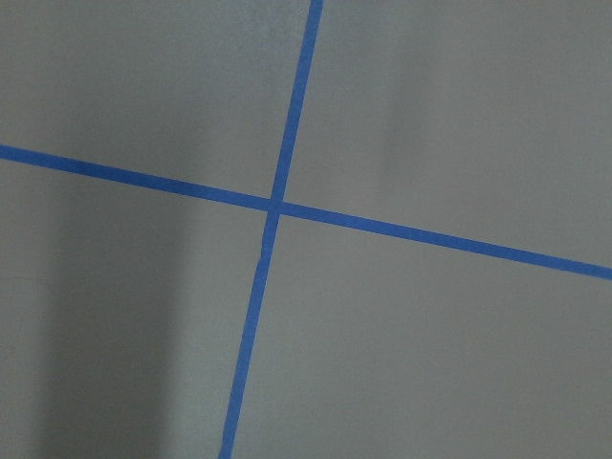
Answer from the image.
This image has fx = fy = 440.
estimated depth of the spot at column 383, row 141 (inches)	14.3
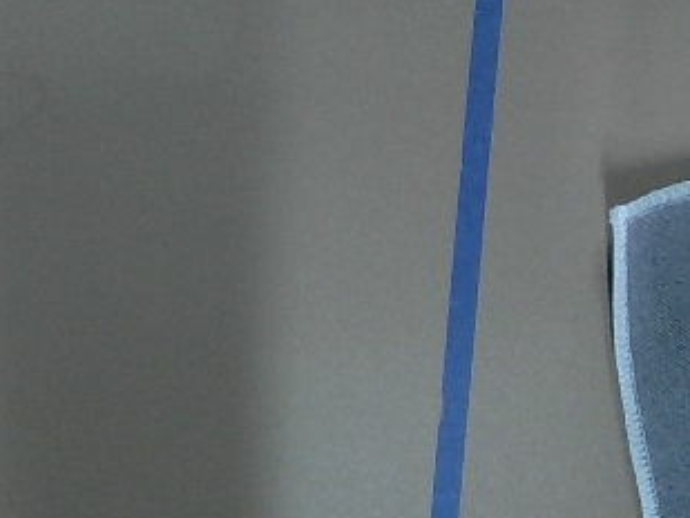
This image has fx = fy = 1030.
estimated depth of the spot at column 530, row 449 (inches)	14.9
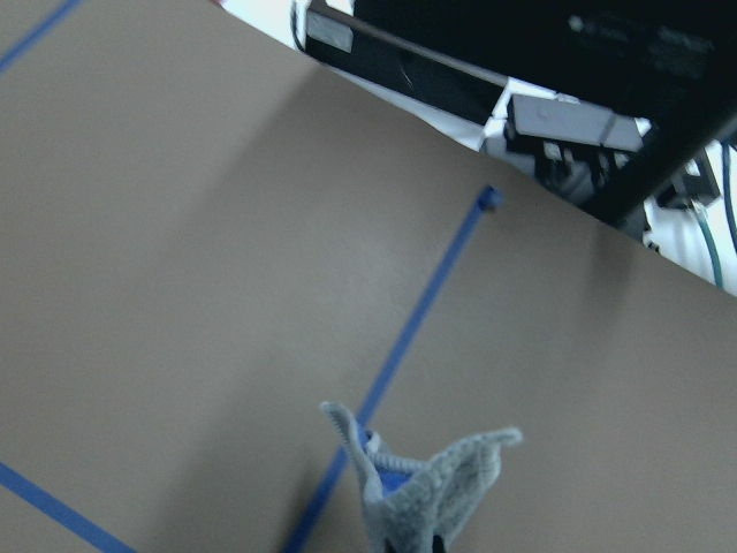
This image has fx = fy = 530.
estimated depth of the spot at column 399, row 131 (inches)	18.0
